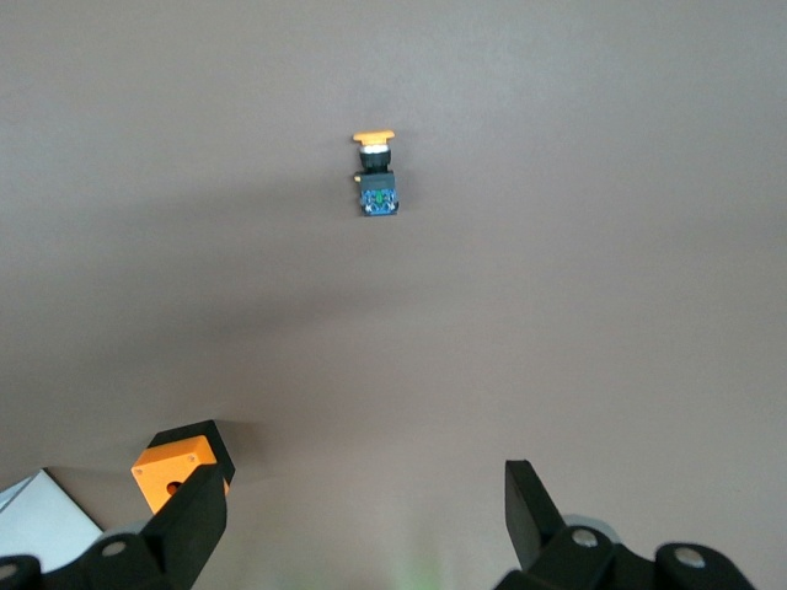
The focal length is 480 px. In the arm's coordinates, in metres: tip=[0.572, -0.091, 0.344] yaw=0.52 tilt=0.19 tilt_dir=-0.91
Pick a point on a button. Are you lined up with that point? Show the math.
Button: pixel (375, 175)
Spot straight below the gripper: (372, 252)
Error right in the picture ≈ 0.005 m
Error up in the picture ≈ 0.080 m
Picture right, in the arm's axes = (cos(yaw), sin(yaw)) = (cos(0.52), sin(0.52)) = (0.868, 0.497)
Picture up, in the arm's axes = (-sin(yaw), cos(yaw)) = (-0.497, 0.868)
Move = error right × picture right + error up × picture up = 0.005 × (0.868, 0.497) + 0.080 × (-0.497, 0.868) = (-0.035, 0.072) m
Target = tip + move = (0.572, -0.091) + (-0.035, 0.072) = (0.537, -0.019) m
Distance to move = √((-0.035)² + 0.072²) = 0.080 m
Lined up (within 0.02 m)? 0.080 ≥ 0.02, so no
